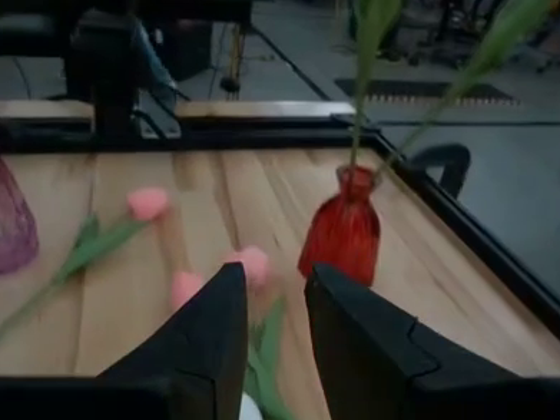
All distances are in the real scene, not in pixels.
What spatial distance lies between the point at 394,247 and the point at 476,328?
0.368 feet

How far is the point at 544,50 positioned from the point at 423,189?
4865 mm

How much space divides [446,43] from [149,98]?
14.944ft

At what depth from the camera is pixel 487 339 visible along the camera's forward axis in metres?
0.397

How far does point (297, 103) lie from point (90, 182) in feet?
1.299

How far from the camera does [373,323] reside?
0.076 m

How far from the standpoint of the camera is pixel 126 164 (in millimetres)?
563

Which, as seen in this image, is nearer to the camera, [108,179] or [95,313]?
[95,313]

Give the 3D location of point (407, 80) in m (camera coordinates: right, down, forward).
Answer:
(1.028, -1.054, 3.895)

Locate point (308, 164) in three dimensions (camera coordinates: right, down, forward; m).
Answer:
(0.036, -0.061, 0.622)

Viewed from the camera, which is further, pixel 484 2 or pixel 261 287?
pixel 484 2

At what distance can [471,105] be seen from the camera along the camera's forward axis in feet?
11.615

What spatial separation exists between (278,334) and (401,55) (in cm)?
452.6

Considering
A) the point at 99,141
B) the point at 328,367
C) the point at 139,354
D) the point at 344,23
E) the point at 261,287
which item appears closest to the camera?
the point at 139,354

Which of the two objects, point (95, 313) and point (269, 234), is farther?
point (269, 234)

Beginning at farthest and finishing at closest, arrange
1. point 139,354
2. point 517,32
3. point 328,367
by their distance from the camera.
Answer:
1. point 517,32
2. point 328,367
3. point 139,354

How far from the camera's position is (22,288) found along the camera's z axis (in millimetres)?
368

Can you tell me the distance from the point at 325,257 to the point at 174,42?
3.117 metres

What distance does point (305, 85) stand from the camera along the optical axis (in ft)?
11.546

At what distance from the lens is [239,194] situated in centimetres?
53.5

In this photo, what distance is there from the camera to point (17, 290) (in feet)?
1.200

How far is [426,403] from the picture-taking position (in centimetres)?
5.6

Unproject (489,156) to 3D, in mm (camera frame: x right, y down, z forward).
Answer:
(1201, -308, 2810)
